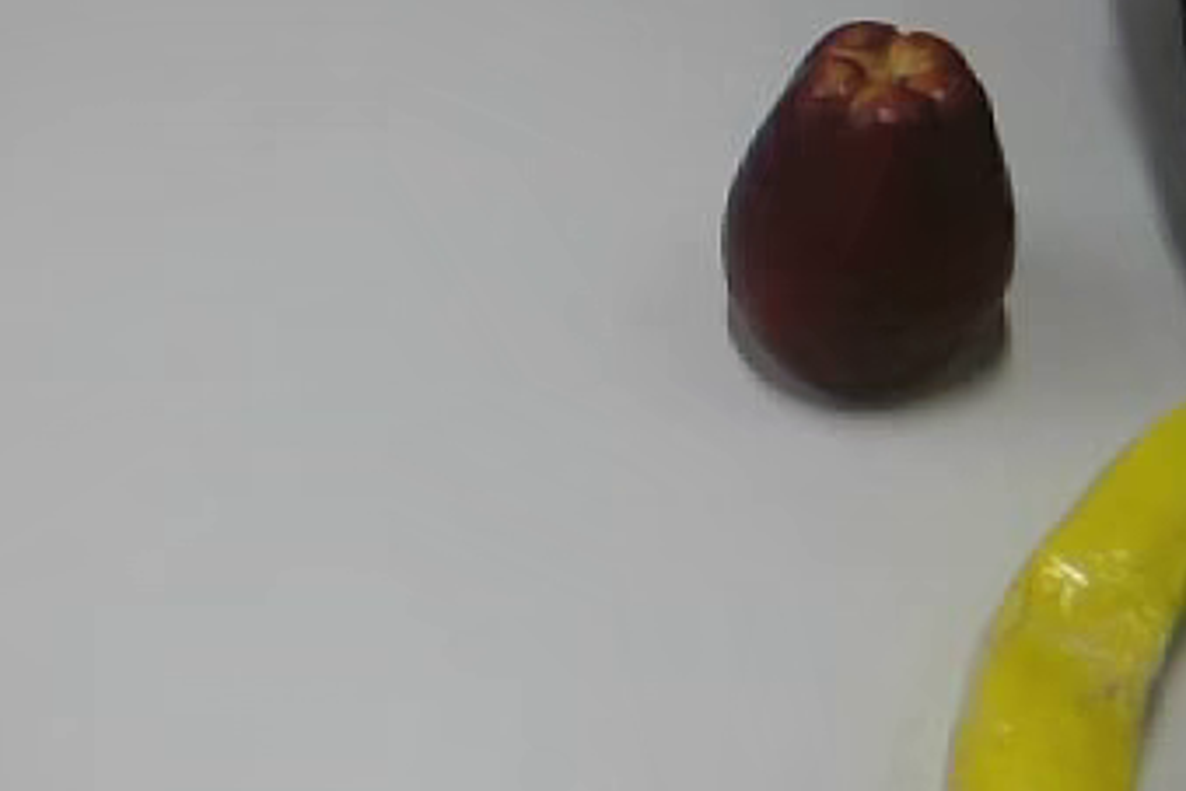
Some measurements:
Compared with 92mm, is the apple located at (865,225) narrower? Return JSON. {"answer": true}
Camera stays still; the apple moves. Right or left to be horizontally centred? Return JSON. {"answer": "left"}
